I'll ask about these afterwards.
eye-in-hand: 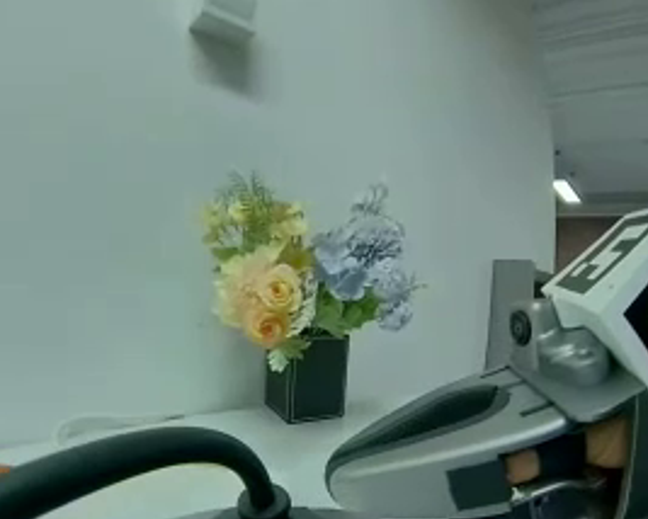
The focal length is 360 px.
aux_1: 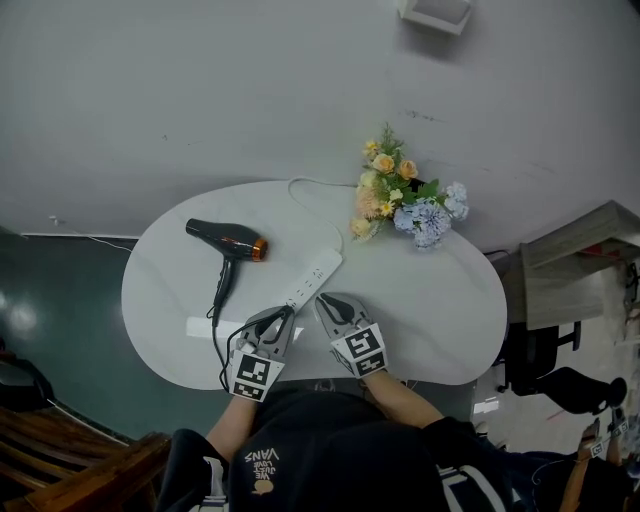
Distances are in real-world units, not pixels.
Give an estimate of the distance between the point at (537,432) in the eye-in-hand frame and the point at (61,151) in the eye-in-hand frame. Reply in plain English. Somewhere around 504 millimeters.
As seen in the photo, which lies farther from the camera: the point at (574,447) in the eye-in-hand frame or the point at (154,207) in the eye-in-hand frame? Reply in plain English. The point at (154,207) in the eye-in-hand frame, it's more distant.
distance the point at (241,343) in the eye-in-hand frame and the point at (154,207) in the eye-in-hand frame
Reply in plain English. It's about 238 millimeters.
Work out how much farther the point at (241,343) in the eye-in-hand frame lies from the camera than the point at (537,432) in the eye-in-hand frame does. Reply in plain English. Roughly 421 millimeters farther from the camera.
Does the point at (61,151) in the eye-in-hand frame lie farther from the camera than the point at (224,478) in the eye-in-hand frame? Yes
